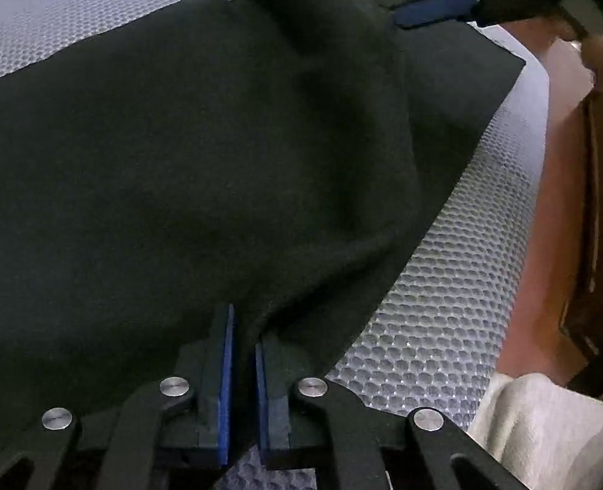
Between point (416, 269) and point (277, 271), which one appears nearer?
point (277, 271)

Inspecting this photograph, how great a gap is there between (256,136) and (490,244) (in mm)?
136

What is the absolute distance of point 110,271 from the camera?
0.12 m

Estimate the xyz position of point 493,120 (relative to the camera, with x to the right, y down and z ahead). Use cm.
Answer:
(15.3, -9.1, 25.7)

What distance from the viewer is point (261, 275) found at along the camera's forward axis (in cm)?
13.6

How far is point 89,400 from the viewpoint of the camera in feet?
0.33

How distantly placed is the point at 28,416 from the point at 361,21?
24.2cm

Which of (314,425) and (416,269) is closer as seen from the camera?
(314,425)

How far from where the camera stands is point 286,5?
0.20 metres

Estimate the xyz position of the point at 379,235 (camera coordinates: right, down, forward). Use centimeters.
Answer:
(3.3, -0.4, 15.6)

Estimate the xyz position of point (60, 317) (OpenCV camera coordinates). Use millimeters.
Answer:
(-79, 26, 107)

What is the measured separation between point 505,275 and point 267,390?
0.509 ft

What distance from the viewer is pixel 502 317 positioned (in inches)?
6.71

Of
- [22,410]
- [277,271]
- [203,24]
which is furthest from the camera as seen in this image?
[203,24]

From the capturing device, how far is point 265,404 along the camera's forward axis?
78 mm

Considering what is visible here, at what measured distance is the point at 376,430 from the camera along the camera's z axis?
7.3 centimetres

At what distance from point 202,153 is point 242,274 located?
0.06 metres

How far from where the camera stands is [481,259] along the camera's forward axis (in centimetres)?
18.2

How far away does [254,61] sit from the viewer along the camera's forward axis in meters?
0.19

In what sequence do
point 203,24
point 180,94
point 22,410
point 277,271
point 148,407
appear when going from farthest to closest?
point 203,24 > point 180,94 > point 277,271 > point 22,410 > point 148,407

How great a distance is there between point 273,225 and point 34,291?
3.70 inches

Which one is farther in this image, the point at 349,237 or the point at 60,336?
the point at 349,237

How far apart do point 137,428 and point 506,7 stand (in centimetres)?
29.2
